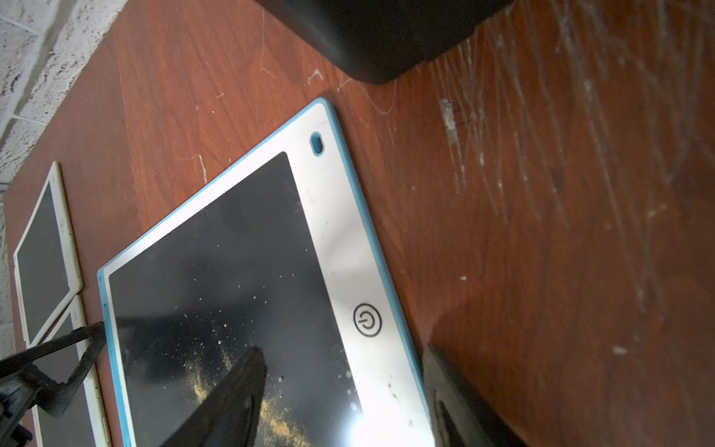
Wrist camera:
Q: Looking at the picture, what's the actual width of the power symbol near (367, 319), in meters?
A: 0.012 meters
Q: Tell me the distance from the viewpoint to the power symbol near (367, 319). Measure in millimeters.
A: 105 millimeters
